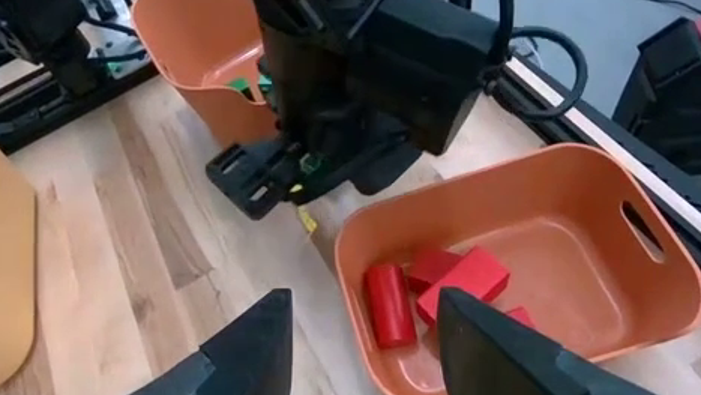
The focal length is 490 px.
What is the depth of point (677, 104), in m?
1.049
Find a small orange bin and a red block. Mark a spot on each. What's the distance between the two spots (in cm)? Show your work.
Small orange bin: pixel (553, 209), depth: about 38.7 cm
Red block: pixel (436, 262), depth: about 37.2 cm
Offset in the image plane: about 10.6 cm
Depth offset = 38.7 - 37.2 = 1.5 cm
Distance = sqrt(offset in the image plane^2 + depth offset^2) = sqrt(10.6^2 + 1.5^2) = 10.7 cm
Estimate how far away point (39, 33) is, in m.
0.483
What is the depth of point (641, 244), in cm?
32.3
